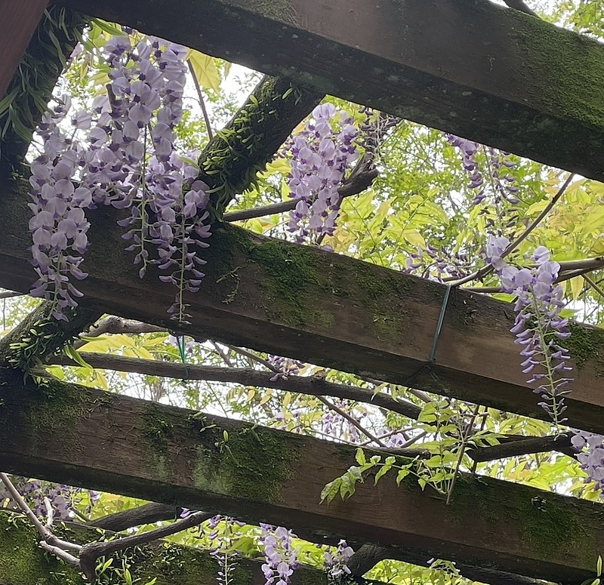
viewer distance to the tree branch near (244, 379) (feet): 5.0
